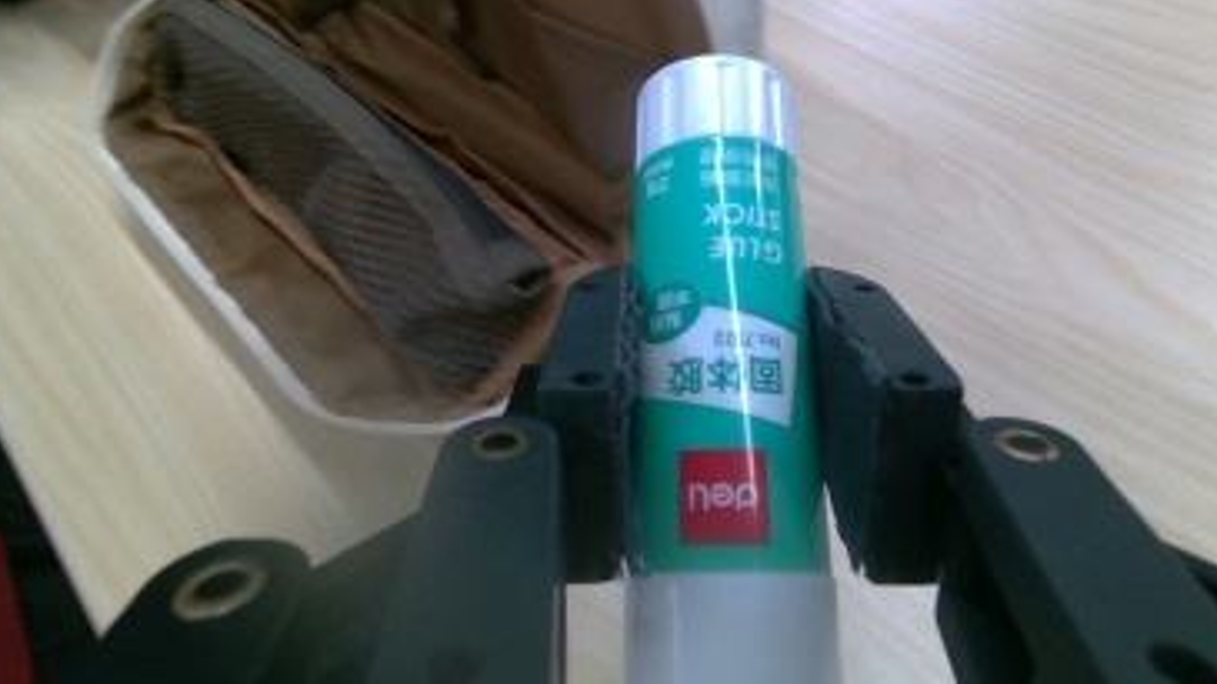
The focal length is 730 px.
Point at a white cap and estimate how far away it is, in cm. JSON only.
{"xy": [715, 95], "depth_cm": 11.5}
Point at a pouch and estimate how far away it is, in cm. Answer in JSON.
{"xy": [368, 108], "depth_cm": 18.9}
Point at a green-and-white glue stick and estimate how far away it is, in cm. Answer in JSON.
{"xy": [731, 592], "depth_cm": 8.0}
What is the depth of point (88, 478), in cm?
19.7
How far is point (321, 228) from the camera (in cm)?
20.5
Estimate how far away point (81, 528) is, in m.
0.189
